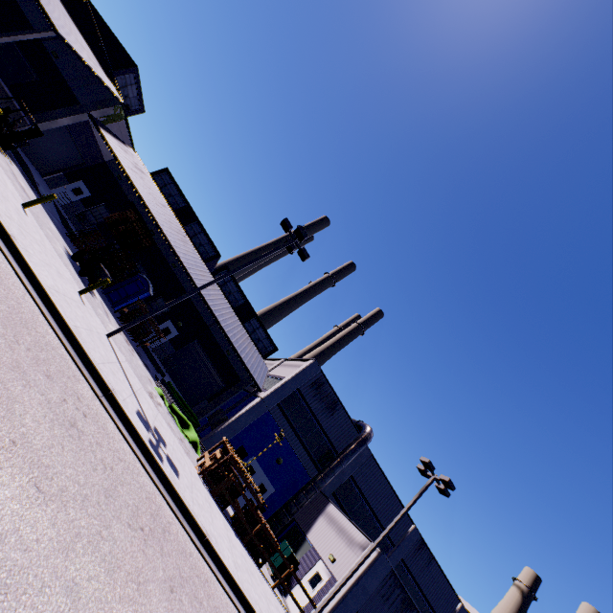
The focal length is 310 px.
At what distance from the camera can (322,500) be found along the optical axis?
21609 mm

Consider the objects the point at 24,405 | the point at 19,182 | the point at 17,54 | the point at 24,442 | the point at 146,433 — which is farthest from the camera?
the point at 17,54

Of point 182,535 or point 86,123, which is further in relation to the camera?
point 86,123

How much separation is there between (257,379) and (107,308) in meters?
11.4

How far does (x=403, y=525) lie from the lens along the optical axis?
81.8 feet

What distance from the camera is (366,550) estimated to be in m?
15.9

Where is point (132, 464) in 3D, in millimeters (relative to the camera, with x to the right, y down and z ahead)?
(-4331, 3926, 7637)

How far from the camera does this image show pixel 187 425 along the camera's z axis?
17906 mm

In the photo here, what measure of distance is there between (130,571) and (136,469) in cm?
321

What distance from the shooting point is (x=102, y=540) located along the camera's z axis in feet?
15.1

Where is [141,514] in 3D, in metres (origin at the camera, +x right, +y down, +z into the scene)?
(-3.43, 4.33, 6.37)

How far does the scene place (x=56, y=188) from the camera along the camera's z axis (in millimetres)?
26031

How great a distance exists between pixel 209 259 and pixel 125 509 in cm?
2912

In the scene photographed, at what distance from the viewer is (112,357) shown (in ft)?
36.8

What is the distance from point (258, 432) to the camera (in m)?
21.9

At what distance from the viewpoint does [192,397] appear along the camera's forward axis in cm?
2758

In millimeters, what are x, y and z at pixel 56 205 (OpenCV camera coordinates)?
(-18961, -7650, 23203)

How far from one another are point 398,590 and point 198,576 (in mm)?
13490

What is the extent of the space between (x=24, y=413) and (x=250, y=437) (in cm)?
1862

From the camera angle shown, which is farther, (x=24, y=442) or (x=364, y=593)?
(x=364, y=593)

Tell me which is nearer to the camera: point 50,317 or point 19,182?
point 50,317

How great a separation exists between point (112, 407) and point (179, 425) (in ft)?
31.9

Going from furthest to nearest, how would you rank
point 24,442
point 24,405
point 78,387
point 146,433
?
point 146,433 > point 78,387 > point 24,405 > point 24,442
